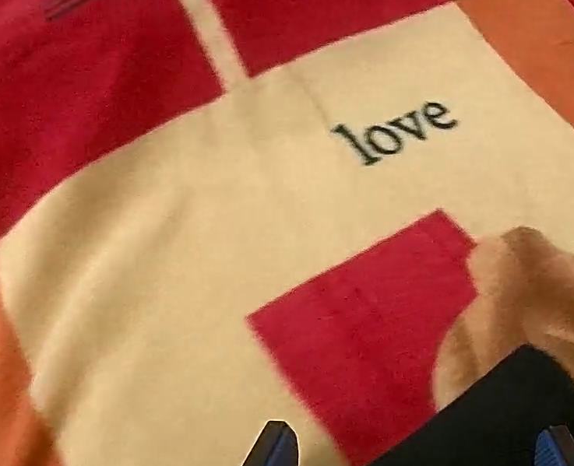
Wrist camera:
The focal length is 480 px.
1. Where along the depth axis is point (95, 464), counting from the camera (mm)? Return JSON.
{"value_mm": 132}
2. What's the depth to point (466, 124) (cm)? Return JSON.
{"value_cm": 20.8}
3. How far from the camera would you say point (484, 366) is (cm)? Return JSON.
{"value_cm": 14.2}
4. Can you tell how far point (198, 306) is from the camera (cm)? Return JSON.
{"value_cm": 16.3}
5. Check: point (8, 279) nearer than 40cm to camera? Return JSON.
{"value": true}
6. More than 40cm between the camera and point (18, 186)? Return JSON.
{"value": false}
